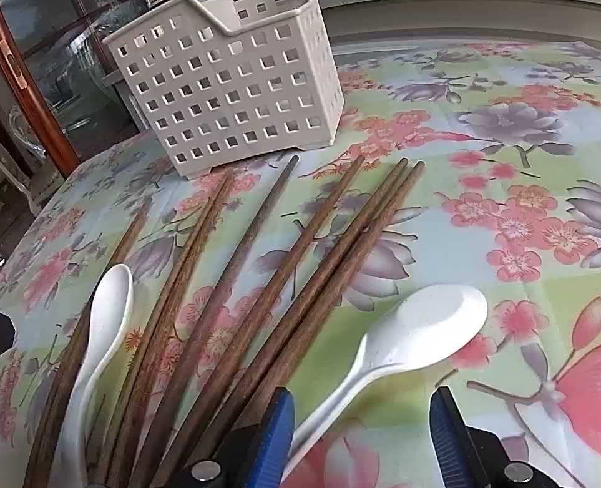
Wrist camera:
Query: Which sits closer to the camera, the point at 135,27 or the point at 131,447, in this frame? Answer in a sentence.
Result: That would be the point at 131,447.
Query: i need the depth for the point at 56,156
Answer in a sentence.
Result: It's about 118.5 cm away.
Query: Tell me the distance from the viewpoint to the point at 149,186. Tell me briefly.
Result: Roughly 36.5 cm from the viewpoint.
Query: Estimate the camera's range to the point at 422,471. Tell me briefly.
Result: Approximately 10.7 cm.
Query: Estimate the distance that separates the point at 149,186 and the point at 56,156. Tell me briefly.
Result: ~114.7 cm
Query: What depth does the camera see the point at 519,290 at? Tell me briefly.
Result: Maybe 14.4 cm.
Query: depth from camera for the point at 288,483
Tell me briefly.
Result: Close to 11.9 cm.
